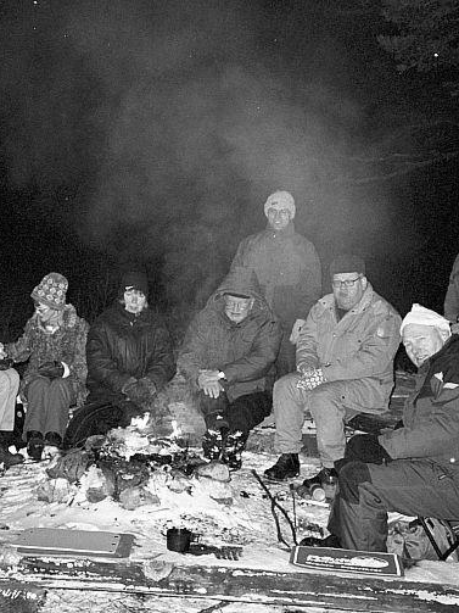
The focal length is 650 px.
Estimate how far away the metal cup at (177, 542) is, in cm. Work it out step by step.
Edges: (165, 539), (192, 539)
Actual size ≈ 13.0 cm
Size in pixels = 192 - 165 = 27 px
Distance = focal length * actual size / size in pixels = 650 * 13.0 / 27 = 313.0 cm
